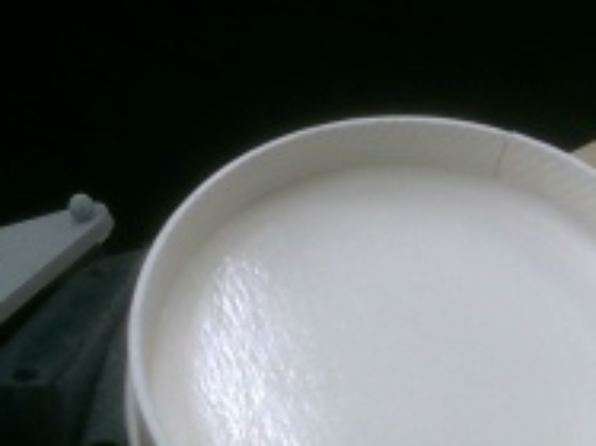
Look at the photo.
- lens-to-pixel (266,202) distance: 3.5 in
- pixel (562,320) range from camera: 3.1 in
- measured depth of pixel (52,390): 2.7 in
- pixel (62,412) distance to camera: 2.7 in
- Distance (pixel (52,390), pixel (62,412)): 0.1 in
